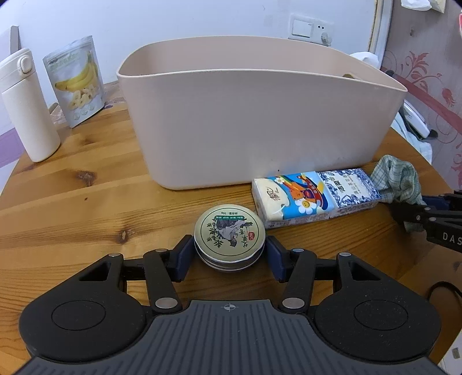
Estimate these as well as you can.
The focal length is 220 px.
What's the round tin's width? Approximately 0.048 m
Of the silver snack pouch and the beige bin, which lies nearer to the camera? The beige bin
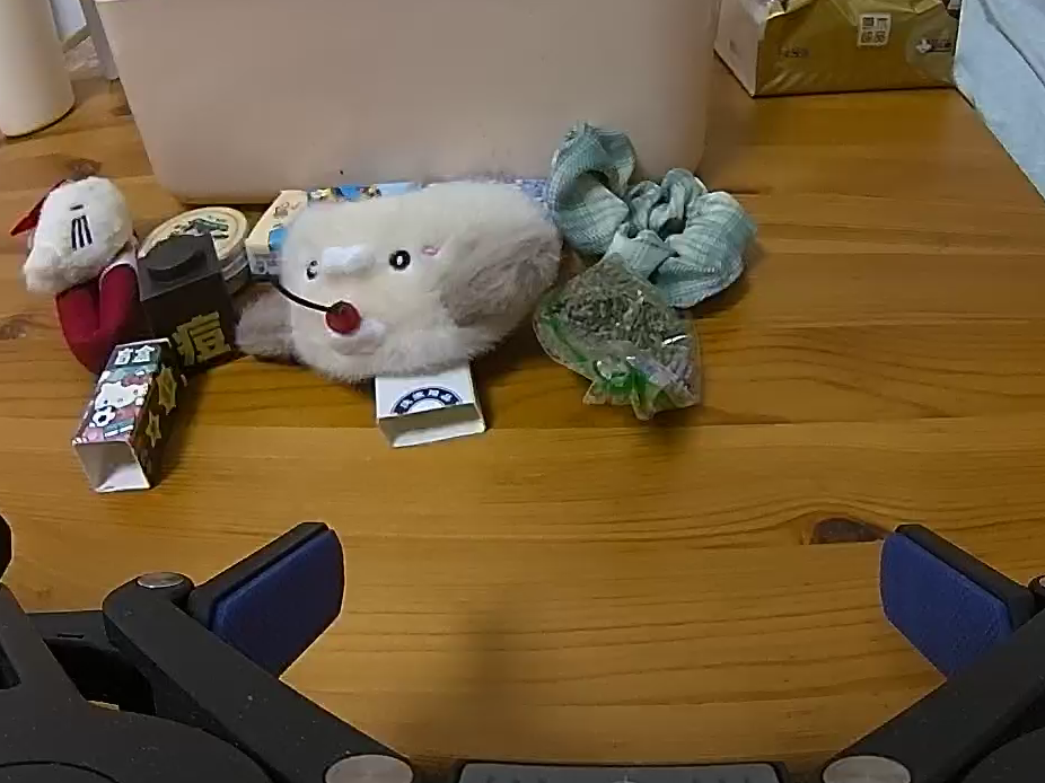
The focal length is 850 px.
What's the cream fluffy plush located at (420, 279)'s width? Approximately 0.056 m
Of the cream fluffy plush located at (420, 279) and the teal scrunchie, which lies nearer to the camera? The cream fluffy plush
